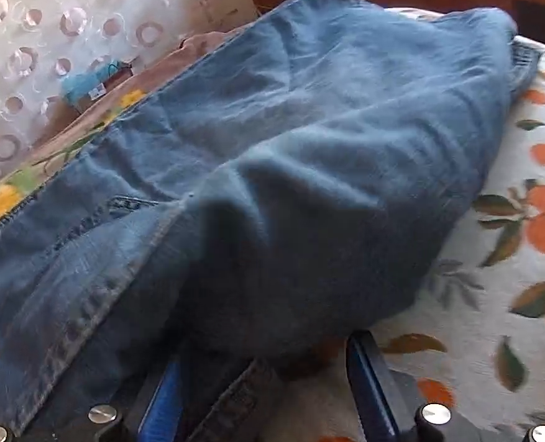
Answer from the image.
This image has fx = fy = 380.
Input: At what distance from the camera does the spot at pixel [331, 429] appear? A rough figure will do. Reply in plain English.
Output: About 11 cm.
Input: What depth does the camera see the spot at pixel [43, 38] at? A rough figure will do. Reply in plain English.
Output: Roughly 139 cm.
Input: Kindly provide the distance between the spot at pixel [331, 429] and the spot at pixel [273, 315]. A rough figure will do. Reply in plain English.
Output: ~5 cm
Input: Determine whether the spot at pixel [368, 196] is positioned farther from the camera than the spot at pixel [151, 87].
Output: No
Input: How far are the spot at pixel [66, 85] and the spot at pixel [368, 196] from each other? A rough figure will do. Reply in plain English.
Output: Approximately 188 cm.
Input: I'd like the distance from the camera to the spot at pixel [273, 315]. A rough figure will do. Reply in plain English.
Output: Maybe 10 cm.
Input: Compute the depth of the spot at pixel [66, 85] in camera coordinates. A rough figure will do. Reply in plain English.
Output: Estimated at 156 cm.
Input: Measure the straight-line distance from the spot at pixel [492, 28] to the spot at pixel [151, 87]. A rough figure will do. Reply in plain English.
Output: About 102 cm apart.
